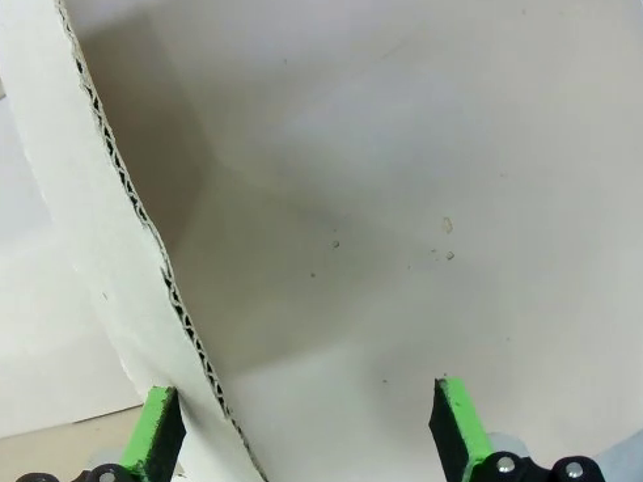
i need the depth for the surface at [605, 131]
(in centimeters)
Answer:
Approx. 31.0 cm.
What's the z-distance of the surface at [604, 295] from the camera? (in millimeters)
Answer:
Approx. 342 mm.
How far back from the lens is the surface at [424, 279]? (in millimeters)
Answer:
Approx. 323 mm.
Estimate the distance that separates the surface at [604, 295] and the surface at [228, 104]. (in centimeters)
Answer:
Approx. 32.3 cm.
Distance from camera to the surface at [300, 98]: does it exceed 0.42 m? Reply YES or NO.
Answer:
NO.
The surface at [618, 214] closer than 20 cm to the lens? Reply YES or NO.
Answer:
NO.
